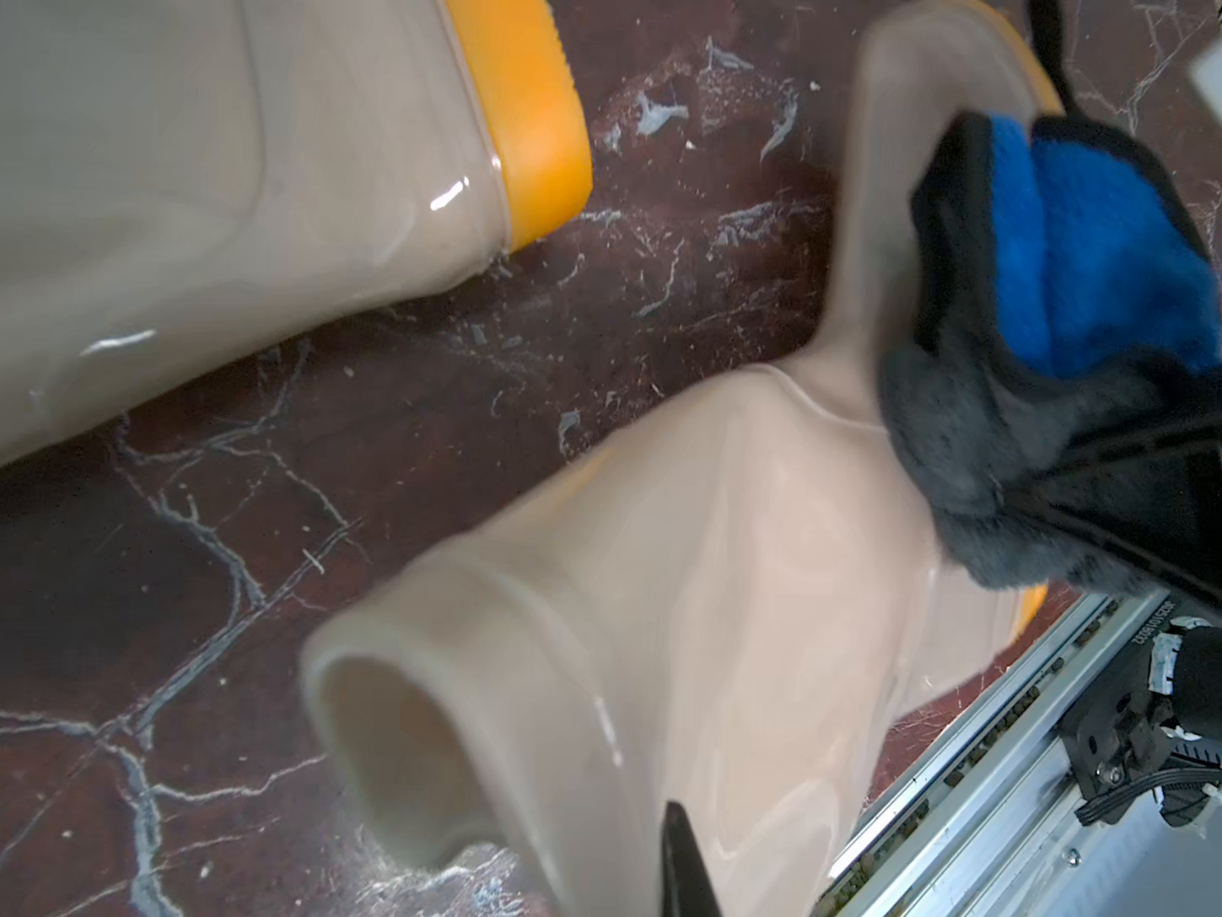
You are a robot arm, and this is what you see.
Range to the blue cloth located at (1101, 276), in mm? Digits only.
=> 167
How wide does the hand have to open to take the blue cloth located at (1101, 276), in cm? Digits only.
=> 5.9
